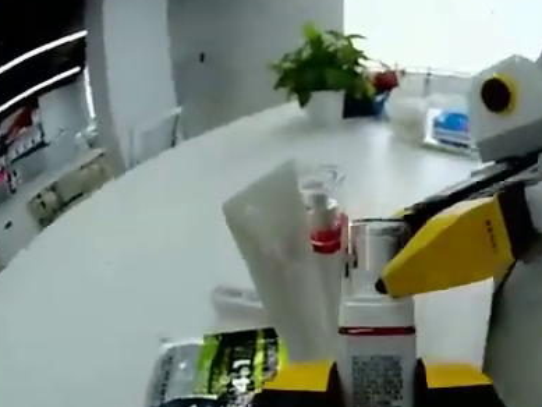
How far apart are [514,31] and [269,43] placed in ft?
6.53

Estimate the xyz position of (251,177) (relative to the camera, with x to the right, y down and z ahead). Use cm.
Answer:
(-4.6, -5.8, 67.6)

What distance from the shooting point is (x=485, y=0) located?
1.31 metres

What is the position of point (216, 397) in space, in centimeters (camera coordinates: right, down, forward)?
(-6.3, 17.0, 22.7)

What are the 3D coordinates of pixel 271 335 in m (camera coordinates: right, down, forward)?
(-0.006, 0.130, 0.278)

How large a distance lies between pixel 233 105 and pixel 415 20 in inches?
72.83

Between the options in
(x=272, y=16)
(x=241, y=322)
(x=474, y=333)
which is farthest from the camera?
(x=272, y=16)

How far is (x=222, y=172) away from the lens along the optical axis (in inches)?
29.92

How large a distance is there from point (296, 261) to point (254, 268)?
0.03m

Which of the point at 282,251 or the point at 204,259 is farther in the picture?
the point at 204,259

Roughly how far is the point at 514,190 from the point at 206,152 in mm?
971

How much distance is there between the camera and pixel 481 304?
23.4 centimetres

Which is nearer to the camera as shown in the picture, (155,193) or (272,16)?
(155,193)

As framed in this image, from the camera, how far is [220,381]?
0.796 ft

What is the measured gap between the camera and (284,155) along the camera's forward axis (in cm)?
77.4

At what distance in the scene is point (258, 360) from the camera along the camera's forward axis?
254 millimetres

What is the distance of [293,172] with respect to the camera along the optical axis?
0.16 m

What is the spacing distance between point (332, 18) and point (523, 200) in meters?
2.48

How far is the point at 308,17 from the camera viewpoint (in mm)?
2121

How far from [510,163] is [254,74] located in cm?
275.8

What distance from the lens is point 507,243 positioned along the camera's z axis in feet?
0.25

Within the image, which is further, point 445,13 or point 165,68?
point 165,68

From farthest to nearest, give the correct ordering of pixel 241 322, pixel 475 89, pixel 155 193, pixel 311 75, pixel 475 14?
pixel 475 14 > pixel 311 75 > pixel 155 193 > pixel 241 322 > pixel 475 89
